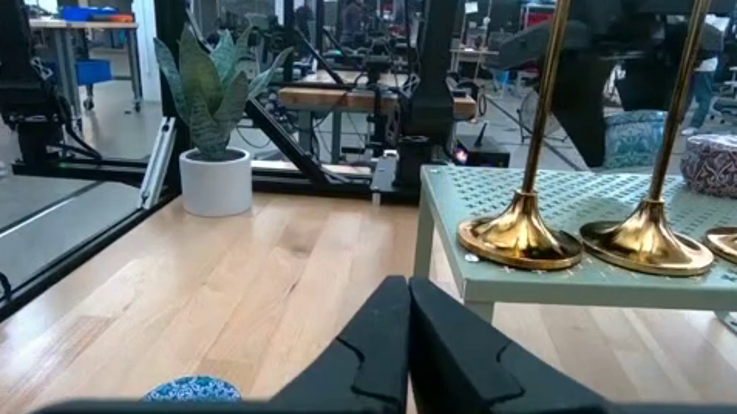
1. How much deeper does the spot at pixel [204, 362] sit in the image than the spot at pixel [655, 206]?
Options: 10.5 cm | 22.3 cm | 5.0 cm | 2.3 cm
10.5 cm
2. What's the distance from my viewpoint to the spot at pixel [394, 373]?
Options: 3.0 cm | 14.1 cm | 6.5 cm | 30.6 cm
6.5 cm
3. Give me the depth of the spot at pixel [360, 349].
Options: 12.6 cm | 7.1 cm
7.1 cm
